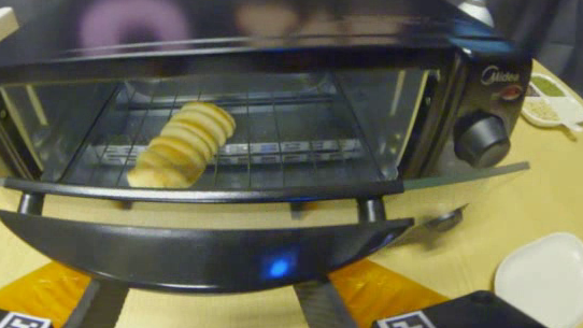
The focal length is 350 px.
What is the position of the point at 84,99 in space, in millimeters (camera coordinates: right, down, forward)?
(-181, -61, 267)

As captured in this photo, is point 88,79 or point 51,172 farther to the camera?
point 51,172

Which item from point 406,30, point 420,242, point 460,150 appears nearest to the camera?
point 406,30

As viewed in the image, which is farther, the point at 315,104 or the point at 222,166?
the point at 315,104

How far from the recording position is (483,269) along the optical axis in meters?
0.275

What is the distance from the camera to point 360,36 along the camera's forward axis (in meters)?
0.162

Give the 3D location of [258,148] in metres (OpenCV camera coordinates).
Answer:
(-0.030, -0.016, 0.325)

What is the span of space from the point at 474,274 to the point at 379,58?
0.244m

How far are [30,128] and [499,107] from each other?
0.976 ft

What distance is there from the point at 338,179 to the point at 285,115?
0.113 metres

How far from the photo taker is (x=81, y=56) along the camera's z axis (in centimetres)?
14.0

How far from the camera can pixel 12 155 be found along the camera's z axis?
0.175 meters

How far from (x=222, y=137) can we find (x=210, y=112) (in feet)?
0.080

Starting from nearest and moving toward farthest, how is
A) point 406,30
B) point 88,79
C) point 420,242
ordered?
1. point 88,79
2. point 406,30
3. point 420,242

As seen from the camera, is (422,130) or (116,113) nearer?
(422,130)

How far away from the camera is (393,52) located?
156 mm

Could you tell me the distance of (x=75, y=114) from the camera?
252mm

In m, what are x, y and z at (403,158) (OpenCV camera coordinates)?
(0.074, -0.002, 0.225)

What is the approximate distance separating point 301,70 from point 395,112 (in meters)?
0.099

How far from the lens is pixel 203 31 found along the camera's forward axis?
0.535ft

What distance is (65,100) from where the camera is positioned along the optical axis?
232 mm

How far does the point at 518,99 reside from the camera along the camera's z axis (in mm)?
178

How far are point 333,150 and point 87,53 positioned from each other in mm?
235
